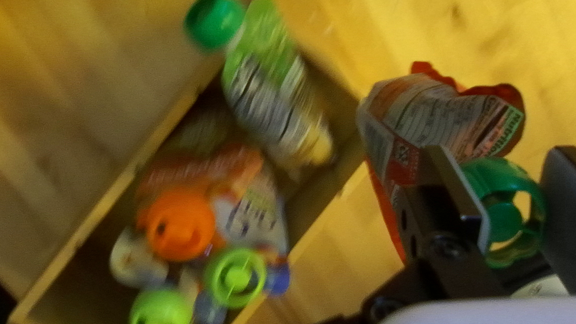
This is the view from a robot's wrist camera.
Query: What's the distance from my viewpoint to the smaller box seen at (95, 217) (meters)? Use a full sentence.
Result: In this image, the depth of the smaller box seen at (95, 217) is roughly 0.335 meters.
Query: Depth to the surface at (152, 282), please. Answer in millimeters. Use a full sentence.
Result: From the lens, the surface at (152, 282) is about 304 millimeters away.
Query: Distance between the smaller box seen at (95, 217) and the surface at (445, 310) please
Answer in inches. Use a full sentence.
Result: In the real scene, the smaller box seen at (95, 217) and the surface at (445, 310) are separated by 11.5 inches, point to point.
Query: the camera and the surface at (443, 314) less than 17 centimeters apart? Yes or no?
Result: Yes.
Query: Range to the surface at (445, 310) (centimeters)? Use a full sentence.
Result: The z-distance from the camera to the surface at (445, 310) is 8.2 centimeters.
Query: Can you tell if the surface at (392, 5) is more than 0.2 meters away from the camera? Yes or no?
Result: Yes.
